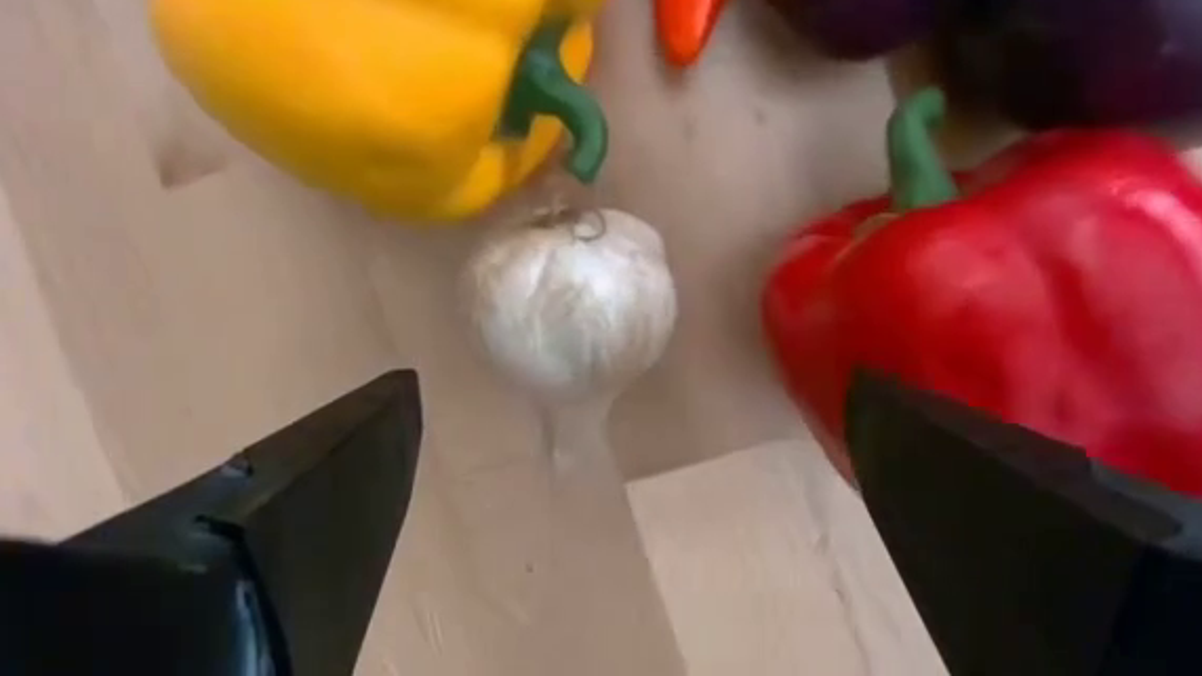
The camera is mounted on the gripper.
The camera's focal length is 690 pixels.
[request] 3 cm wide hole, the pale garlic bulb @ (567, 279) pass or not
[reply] no
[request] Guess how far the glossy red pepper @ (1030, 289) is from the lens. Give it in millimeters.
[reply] 110 mm
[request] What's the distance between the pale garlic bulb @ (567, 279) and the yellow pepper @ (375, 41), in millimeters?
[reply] 57 mm
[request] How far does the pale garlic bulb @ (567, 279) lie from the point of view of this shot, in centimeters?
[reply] 14.2 cm
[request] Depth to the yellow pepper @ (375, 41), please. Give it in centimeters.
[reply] 11.7 cm
